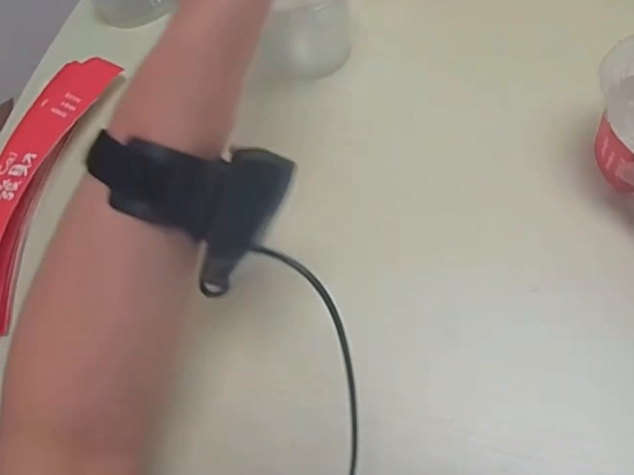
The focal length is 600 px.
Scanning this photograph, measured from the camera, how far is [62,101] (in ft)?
1.69

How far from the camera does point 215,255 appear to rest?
0.30 metres

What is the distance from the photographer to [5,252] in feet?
1.47

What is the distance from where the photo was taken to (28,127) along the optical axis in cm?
50.8

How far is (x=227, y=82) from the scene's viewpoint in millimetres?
296

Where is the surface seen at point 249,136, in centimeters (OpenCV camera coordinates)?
(-5.4, -7.9, 46.5)

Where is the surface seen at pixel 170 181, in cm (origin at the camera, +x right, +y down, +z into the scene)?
(-7.1, -2.7, 28.3)

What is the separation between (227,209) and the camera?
0.963 ft

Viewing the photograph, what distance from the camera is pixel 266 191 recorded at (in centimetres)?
29.9

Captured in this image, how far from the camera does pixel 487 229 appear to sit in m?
0.39

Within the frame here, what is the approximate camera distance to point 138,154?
0.28m
